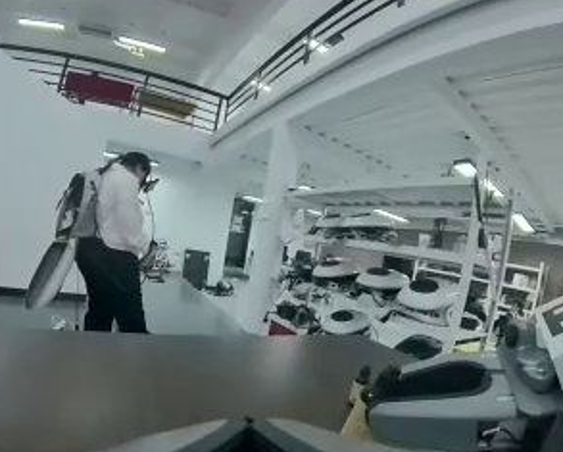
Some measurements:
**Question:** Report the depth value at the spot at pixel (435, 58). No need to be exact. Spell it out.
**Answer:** One hundred sixty-eight centimetres.

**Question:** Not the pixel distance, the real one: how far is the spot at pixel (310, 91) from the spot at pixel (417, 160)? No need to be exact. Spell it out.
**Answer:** Two hundred nine centimetres.

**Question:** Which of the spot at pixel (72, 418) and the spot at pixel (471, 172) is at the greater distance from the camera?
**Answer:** The spot at pixel (471, 172).

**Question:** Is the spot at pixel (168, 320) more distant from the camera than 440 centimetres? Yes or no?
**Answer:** No.

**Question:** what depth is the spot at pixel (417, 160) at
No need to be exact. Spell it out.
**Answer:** Four hundred two centimetres.

